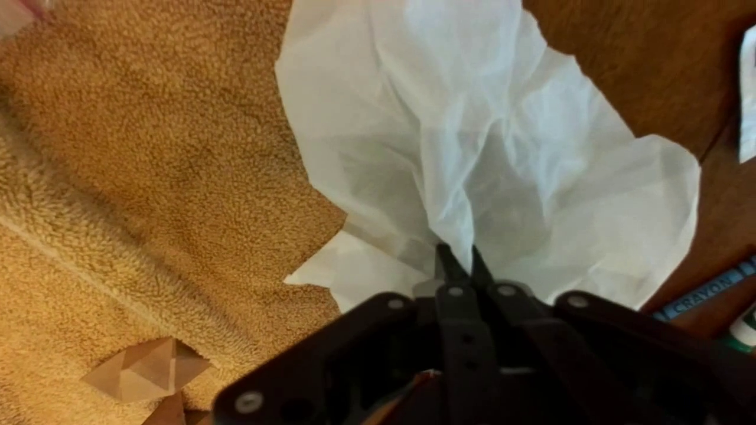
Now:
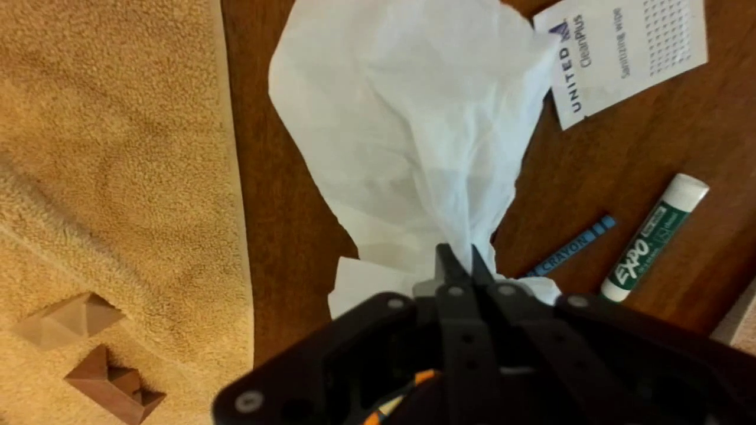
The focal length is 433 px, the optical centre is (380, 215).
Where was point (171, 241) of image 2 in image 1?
[269, 284]
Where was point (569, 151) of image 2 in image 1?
[734, 186]
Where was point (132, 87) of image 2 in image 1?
[250, 114]
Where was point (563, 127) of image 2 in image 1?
[741, 160]
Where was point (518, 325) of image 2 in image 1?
on the gripper
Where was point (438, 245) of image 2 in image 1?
moved
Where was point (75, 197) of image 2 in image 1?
[167, 237]
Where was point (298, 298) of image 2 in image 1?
hidden
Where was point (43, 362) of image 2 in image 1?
[111, 407]
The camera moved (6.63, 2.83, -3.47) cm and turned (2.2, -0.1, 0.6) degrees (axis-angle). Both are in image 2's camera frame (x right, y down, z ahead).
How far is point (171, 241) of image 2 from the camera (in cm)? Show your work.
Same point in image 1: (269, 284)
Lens distortion: small
Corrected for the turn = (269, 284) rotated by (-2.2, 0.1, -0.6) degrees = (270, 302)
Parallax in x = 270 − 171 = 99 px
Pixels from centre = 270 − 380 = -110 px
Depth = (focal length × move right − pixels from centre × move ahead) ÷ parallax = (433 × 6.63 − (-110) × (-3.47)) ÷ 99 = (2870.79 − 381.7) ÷ 99 = 2489.09 ÷ 99 = 25.1 cm
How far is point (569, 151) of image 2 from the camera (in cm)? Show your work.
Same point in image 1: (734, 186)
Lens distortion: small
Corrected for the turn = (734, 186) rotated by (-2.2, 0.1, -0.6) degrees = (734, 199)
Parallax in x = 734 − 569 = 165 px
Pixels from centre = 734 − 380 = 354 px
Depth = (focal length × move right − pixels from centre × move ahead) ÷ parallax = (433 × 6.63 − 354 × (-3.47)) ÷ 165 = (2870.79 − (-1228.38)) ÷ 165 = 4099.17 ÷ 165 = 24.8 cm
